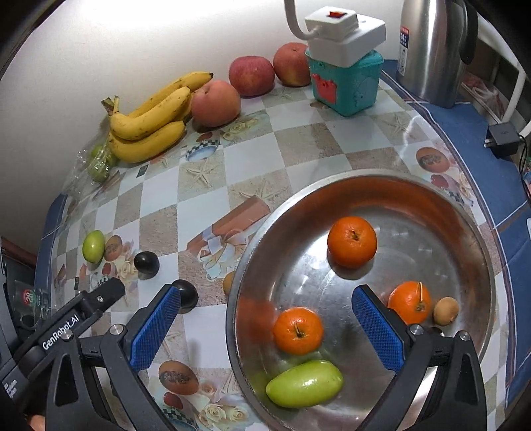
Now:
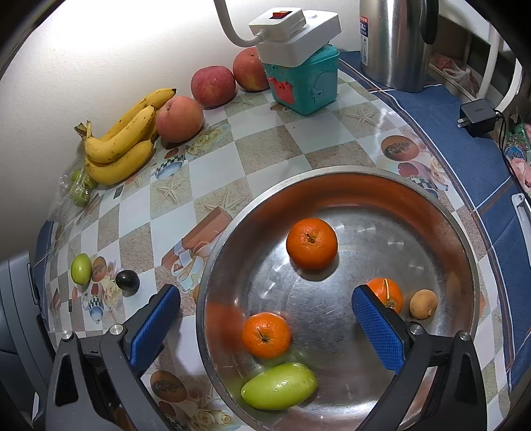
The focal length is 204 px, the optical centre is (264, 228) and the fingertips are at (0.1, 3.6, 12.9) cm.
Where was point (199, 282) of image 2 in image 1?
[231, 271]
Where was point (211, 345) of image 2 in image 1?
[240, 338]
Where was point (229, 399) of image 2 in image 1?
[252, 395]
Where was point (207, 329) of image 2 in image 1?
[237, 321]
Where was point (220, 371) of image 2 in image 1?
[245, 365]
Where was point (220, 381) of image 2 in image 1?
[244, 375]
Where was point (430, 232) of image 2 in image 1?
[457, 244]
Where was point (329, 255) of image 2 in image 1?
[368, 254]
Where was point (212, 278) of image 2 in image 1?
[249, 268]
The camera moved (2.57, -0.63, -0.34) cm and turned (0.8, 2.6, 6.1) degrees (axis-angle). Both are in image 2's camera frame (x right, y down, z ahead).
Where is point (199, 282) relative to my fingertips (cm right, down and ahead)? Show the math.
Match in image 1: (231, 271)
Lens distortion: too large to triangulate
Estimated depth ~ 18.7 cm
Right of the camera ~ -6.4 cm
Down from the camera ~ 5.3 cm
Offset = (right, down, depth) - fingertips = (-6.4, 5.3, 18.7) - (0.1, 3.6, 12.9) = (-6.5, 1.7, 5.8) cm
Between the fingers? no
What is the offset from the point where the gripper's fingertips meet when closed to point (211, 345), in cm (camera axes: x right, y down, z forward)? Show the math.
Match in image 1: (240, 338)
Lens distortion: too large to triangulate
Estimated depth ~ 13.5 cm
Right of the camera ~ -4.1 cm
Down from the camera ~ 9.1 cm
Offset = (right, down, depth) - fingertips = (-4.1, 9.1, 13.5) - (0.1, 3.6, 12.9) = (-4.2, 5.5, 0.6) cm
Between the fingers? no
